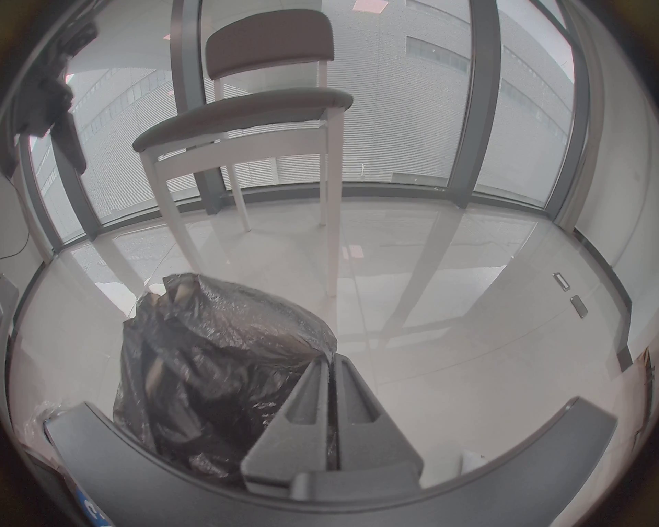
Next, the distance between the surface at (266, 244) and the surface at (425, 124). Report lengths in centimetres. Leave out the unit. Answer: 104.6
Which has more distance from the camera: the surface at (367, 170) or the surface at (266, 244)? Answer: surface at (367, 170)
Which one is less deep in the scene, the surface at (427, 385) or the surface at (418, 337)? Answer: surface at (427, 385)
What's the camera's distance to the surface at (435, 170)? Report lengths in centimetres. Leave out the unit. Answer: 93.9
